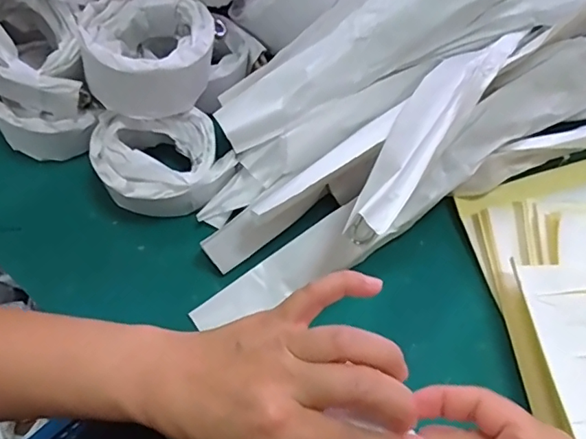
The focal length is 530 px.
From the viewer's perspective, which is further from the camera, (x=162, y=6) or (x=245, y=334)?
(x=162, y=6)

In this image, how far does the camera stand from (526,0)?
41.5 centimetres

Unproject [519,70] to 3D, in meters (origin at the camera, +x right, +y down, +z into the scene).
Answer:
(0.183, -0.120, 0.424)

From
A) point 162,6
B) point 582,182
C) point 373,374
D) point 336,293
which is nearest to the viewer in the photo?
point 373,374

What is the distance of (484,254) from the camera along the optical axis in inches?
16.88

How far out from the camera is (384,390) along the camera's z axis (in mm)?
242

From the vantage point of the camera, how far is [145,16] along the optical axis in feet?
1.356

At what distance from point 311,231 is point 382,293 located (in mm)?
75

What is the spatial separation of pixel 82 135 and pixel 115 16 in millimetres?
98

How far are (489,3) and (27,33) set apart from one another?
388 mm

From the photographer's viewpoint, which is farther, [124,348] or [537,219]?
[537,219]

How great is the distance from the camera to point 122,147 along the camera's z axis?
41.0 centimetres

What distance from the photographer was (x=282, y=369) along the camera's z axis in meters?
0.254

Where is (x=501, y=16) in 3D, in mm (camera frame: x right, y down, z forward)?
(165, -160, 415)

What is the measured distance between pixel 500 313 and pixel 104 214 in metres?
0.331

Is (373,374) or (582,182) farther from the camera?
(582,182)

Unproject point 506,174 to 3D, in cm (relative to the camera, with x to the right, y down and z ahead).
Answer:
(18.3, -3.8, 45.0)

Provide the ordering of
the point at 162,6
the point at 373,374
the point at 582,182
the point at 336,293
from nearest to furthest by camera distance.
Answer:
the point at 373,374 < the point at 336,293 < the point at 162,6 < the point at 582,182

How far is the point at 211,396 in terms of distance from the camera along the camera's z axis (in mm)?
255

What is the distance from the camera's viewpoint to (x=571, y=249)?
42.0 cm

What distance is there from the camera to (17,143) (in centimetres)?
45.8

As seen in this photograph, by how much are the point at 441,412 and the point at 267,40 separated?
1.087 feet

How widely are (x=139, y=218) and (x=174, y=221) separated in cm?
3.1
